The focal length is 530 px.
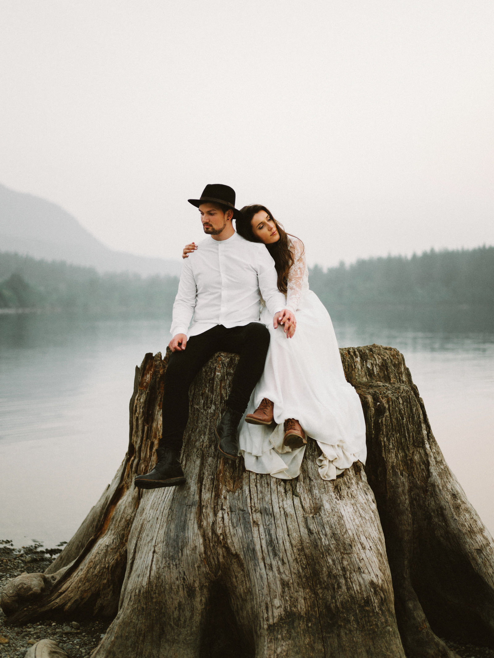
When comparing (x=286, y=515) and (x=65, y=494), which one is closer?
(x=286, y=515)

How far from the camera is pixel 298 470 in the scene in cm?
328

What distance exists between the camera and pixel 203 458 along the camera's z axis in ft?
11.3

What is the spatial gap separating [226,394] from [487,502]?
566 cm

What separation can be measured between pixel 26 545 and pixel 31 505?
1.34m

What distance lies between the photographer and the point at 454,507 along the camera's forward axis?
12.3ft

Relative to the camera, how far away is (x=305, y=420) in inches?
131

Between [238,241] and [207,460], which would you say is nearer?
[207,460]

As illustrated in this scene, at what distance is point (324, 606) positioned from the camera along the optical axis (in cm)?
298

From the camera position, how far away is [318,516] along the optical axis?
10.4 feet

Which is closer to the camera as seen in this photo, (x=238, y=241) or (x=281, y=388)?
(x=281, y=388)

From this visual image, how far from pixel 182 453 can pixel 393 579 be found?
1719mm

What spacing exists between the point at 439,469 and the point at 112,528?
96.2 inches

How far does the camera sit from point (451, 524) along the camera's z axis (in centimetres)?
371

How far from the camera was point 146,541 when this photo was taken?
3318mm

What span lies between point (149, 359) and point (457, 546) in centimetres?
255

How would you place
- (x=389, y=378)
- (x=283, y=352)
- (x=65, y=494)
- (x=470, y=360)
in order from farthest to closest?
1. (x=470, y=360)
2. (x=65, y=494)
3. (x=389, y=378)
4. (x=283, y=352)

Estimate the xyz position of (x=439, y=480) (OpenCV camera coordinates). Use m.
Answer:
(1.37, 1.08, 3.78)

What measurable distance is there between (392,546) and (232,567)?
1.27m

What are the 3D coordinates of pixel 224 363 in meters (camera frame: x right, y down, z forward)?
(-0.15, 0.23, 3.61)

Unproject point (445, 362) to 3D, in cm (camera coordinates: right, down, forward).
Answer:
(786, 133, 2098)

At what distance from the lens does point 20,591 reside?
392cm

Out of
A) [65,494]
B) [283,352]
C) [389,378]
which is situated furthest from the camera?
[65,494]
